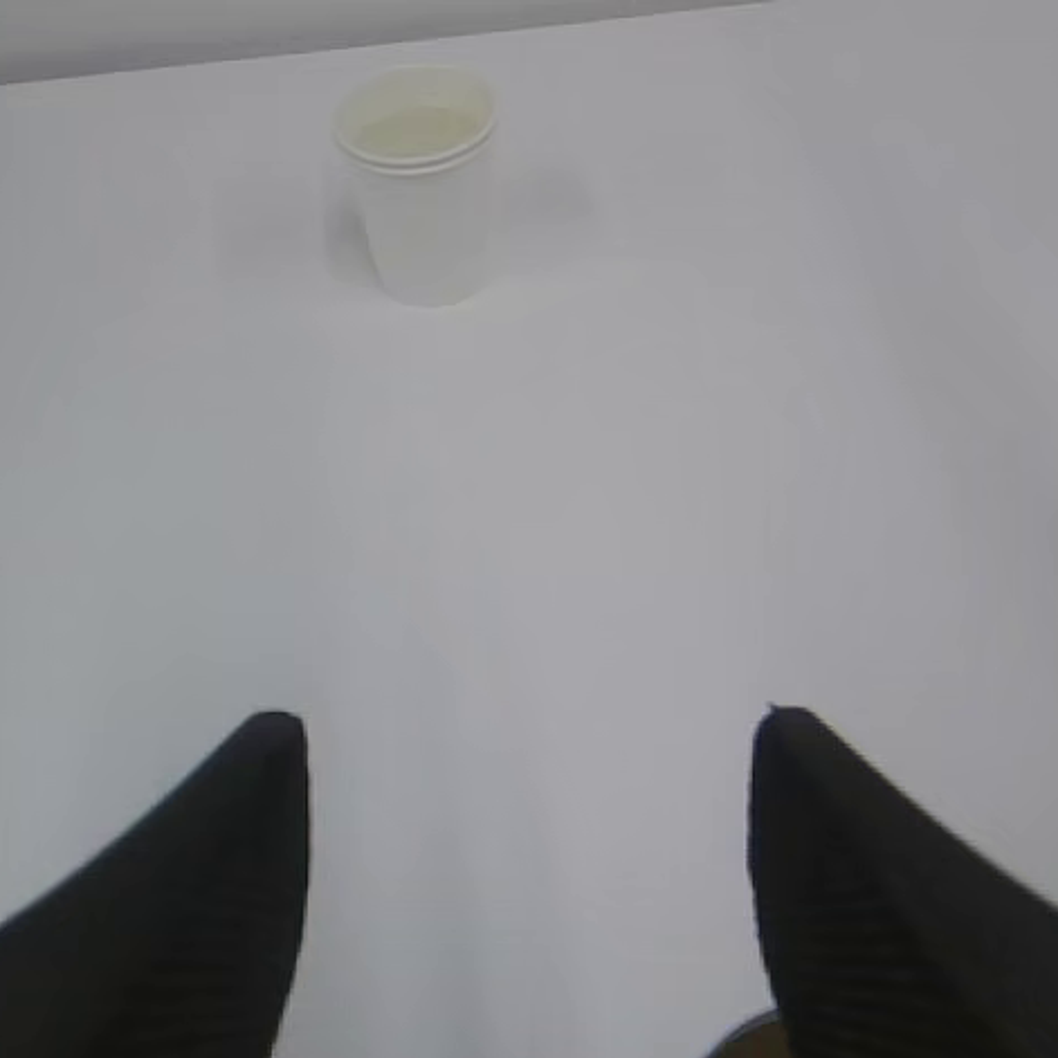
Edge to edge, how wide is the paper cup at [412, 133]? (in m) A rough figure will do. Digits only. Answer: 0.06
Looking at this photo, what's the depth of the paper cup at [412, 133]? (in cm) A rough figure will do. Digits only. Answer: 49
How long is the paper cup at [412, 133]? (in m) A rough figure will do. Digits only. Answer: 0.10
